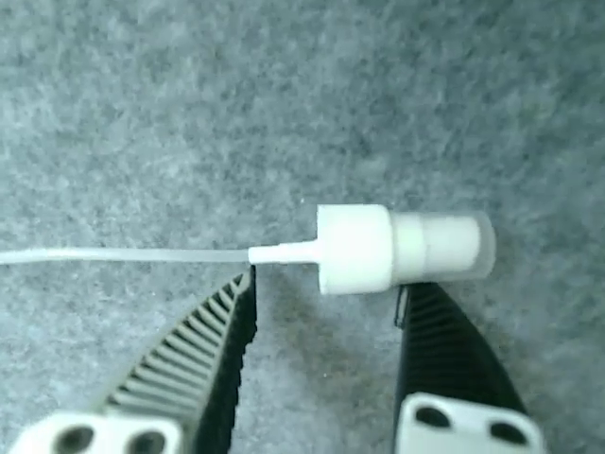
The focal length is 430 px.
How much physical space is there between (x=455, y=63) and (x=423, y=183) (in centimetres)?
3.3

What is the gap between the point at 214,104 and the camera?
119mm

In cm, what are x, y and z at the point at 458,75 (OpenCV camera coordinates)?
(4.1, -4.1, 11.3)

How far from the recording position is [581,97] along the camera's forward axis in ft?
0.373

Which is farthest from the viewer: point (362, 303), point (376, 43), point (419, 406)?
point (362, 303)

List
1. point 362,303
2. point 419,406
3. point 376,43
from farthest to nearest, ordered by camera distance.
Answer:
point 362,303, point 376,43, point 419,406

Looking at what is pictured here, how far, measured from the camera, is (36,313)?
148 mm

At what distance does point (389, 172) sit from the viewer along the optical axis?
4.91 inches

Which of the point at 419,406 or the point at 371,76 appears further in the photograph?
the point at 371,76

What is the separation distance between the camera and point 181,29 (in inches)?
4.38

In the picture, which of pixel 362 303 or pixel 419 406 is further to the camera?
pixel 362 303

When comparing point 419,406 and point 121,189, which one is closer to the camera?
point 419,406

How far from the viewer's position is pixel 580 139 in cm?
11.8

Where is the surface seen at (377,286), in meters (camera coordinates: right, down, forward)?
(0.021, 0.016, 0.120)

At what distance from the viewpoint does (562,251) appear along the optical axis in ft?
0.433

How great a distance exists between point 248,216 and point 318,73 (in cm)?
4.7

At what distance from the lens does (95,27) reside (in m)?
0.112

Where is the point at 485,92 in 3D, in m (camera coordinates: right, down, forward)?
(0.049, -0.037, 0.114)

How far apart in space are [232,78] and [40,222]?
77 millimetres

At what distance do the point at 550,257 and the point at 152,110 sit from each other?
0.416ft

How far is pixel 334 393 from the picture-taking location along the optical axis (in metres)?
0.160

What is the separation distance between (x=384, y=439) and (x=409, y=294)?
80 millimetres

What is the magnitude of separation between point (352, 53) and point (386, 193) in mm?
40
